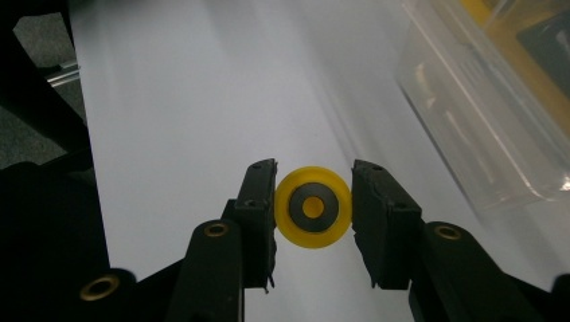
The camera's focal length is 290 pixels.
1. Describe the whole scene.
A black gripper reaches over a white tabletop with a round yellow and grey object between its fingers. A clear plastic container sits at the right, with something yellow and grey at its far side. Past the table's left edge there are dark shapes and a grey floor.
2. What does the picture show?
A black two-fingered gripper has a round yellow and grey object between its fingers, above a white surface.
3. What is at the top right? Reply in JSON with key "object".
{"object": "clear plastic container"}
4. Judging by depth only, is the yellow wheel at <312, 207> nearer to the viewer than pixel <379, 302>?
Yes
